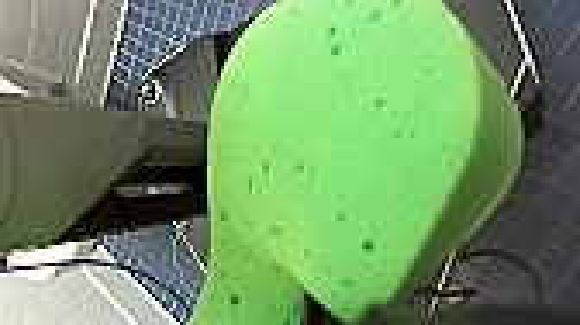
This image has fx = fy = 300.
more remote of the dark blue tiled floor seen at 554,195 and point 91,229 ... the dark blue tiled floor seen at 554,195
point 60,46 depth from viewpoint ... 98.7 cm
point 139,264 camera depth ... 113.9 cm
closest to lens, point 181,112 or point 84,25 ... point 181,112
